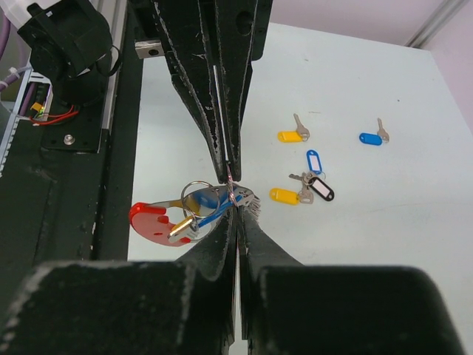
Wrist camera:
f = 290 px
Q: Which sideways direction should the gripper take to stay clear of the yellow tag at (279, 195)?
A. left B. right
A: A
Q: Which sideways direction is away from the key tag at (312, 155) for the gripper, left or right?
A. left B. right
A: A
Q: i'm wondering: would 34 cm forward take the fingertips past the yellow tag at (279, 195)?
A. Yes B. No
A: A
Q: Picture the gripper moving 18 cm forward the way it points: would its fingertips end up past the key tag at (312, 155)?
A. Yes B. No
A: B
